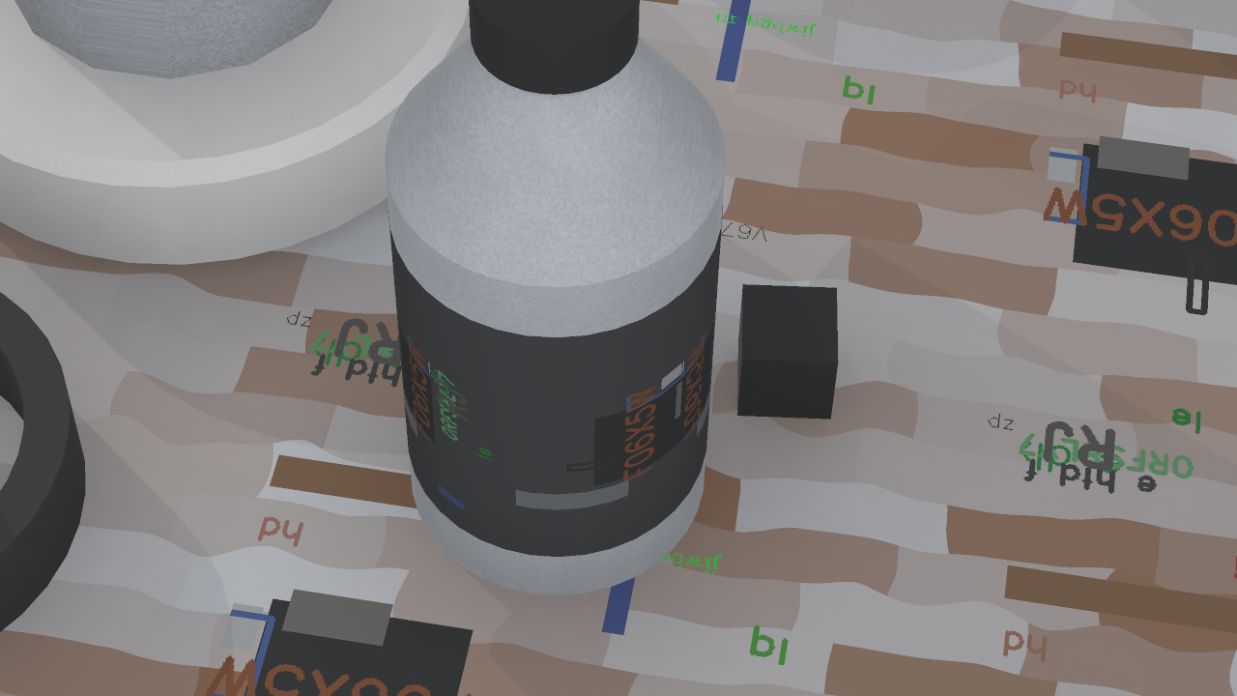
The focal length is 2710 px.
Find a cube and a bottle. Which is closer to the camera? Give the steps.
Cube: at (788, 351), depth ≈ 58.5 cm
Bottle: at (556, 294), depth ≈ 49.0 cm
Depths: 49.0 < 58.5
Answer: bottle
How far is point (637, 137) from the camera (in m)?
0.485
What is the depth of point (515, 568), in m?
0.565
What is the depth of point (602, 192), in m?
0.484
